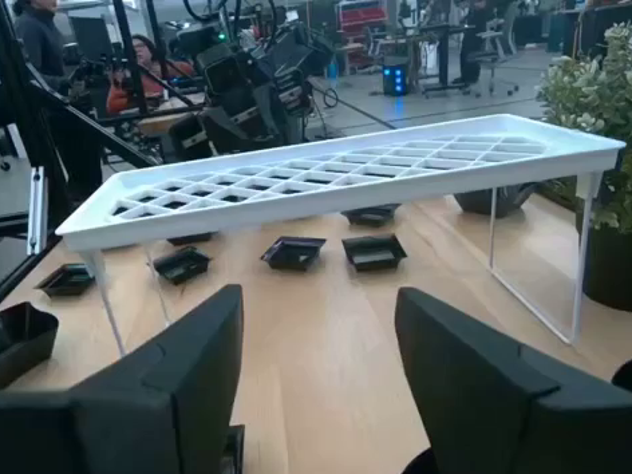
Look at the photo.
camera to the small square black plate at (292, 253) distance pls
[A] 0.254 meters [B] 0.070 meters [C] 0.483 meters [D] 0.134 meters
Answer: [C]
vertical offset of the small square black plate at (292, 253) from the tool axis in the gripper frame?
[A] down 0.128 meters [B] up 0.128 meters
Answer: [A]
